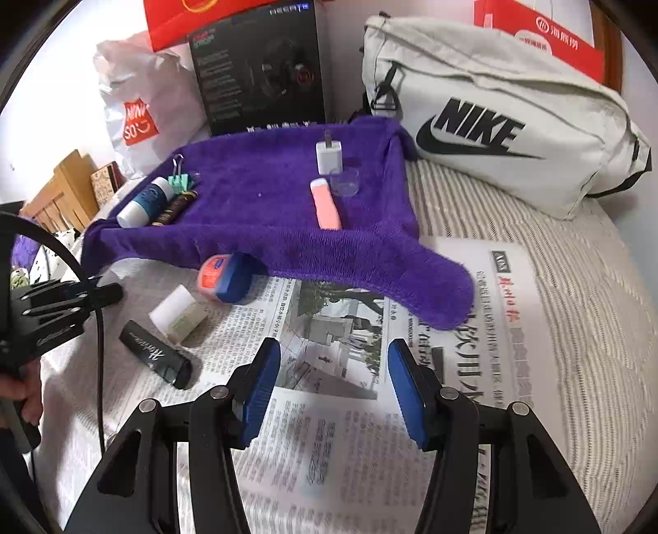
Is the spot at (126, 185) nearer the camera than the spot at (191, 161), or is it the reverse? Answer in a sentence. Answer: The nearer one is the spot at (191, 161).
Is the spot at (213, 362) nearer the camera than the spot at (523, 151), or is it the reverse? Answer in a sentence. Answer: The nearer one is the spot at (213, 362).
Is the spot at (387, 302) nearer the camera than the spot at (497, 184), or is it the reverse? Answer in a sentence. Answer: The nearer one is the spot at (387, 302).
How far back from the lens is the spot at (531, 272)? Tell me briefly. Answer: Around 14.8 cm.
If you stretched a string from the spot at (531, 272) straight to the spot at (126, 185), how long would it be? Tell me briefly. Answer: ~64.0 cm
